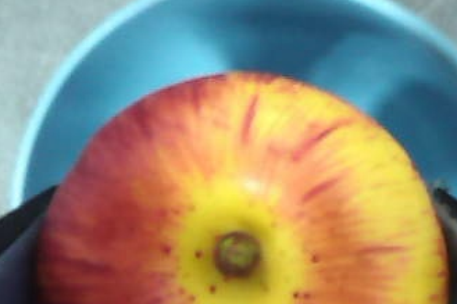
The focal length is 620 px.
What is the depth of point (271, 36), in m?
0.169
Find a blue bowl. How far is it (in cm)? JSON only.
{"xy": [316, 28], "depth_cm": 16.2}
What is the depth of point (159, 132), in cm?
9.8
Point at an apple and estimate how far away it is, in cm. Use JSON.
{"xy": [242, 221], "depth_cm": 9.2}
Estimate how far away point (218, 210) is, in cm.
9.2
